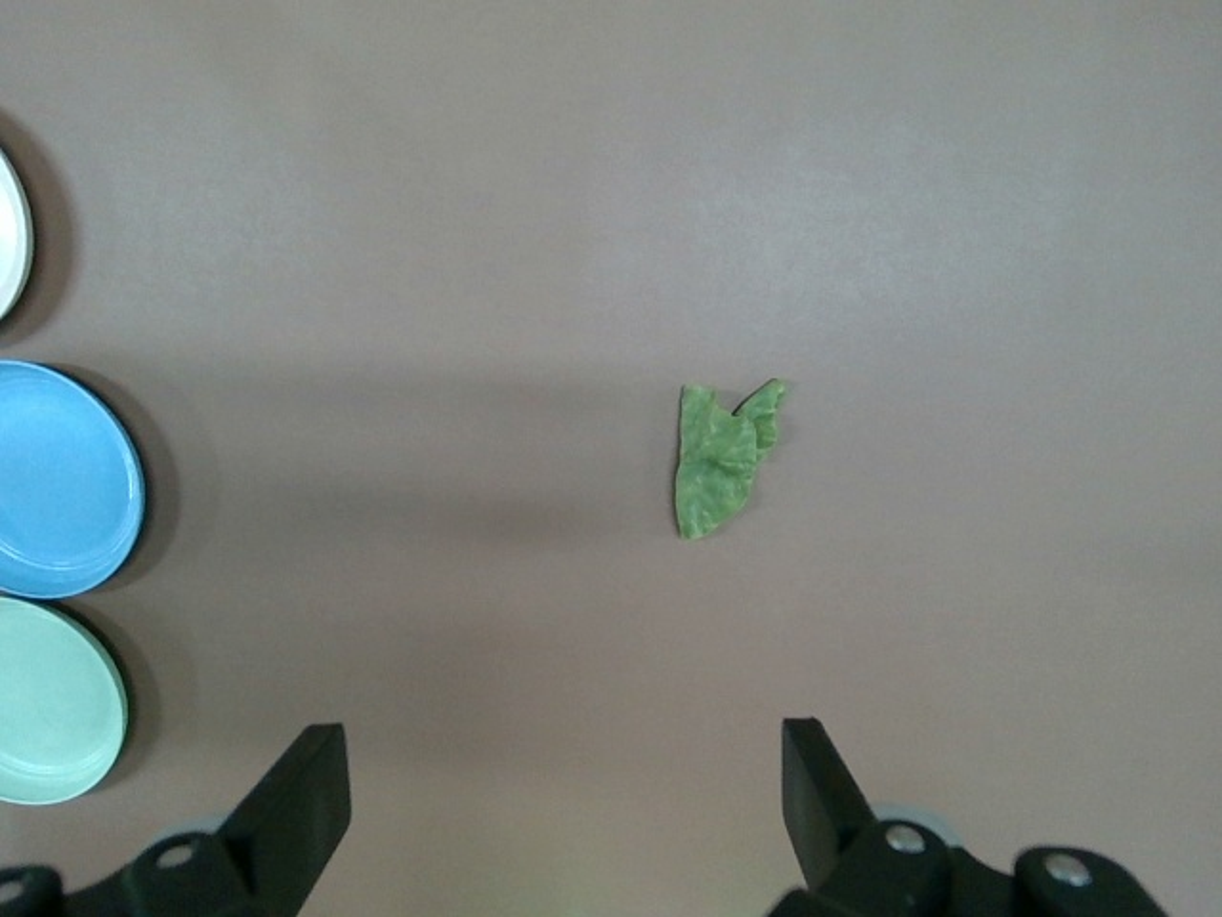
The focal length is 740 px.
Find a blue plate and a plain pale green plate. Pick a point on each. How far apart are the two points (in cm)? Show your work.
Blue plate: at (69, 467), depth ~ 60.6 cm
Plain pale green plate: at (62, 682), depth ~ 64.8 cm
Offset in the image plane ~ 19.5 cm
Depth offset = 64.8 - 60.6 = 4.2 cm
Straight-line distance = sqrt(offset in the image plane**2 + depth offset**2) = sqrt(19.5**2 + 4.2**2) = 19.9 cm
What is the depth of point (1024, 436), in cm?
54.6
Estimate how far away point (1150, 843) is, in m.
0.604
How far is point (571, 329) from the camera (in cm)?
55.8
